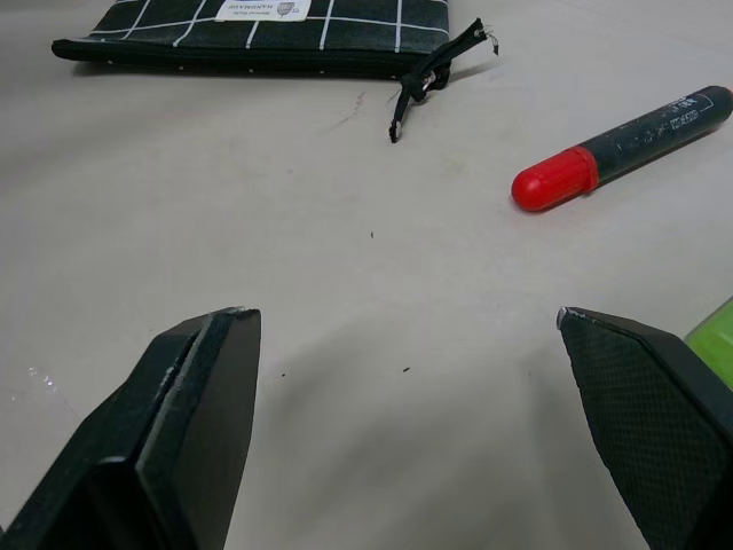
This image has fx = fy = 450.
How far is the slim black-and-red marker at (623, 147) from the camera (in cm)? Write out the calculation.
True size ~ 1.7 cm
Edges: (615, 129), (633, 167)
Size in pixels = sqrt((633 - 615)**2 + (167 - 129)**2) = 42 px
Distance from the camera = focal length * true size / size in pixels = 450 * 1.7 / 42 = 18.2 cm
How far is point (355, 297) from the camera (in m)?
0.15
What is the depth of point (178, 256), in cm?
15.9
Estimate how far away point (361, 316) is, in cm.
14.2
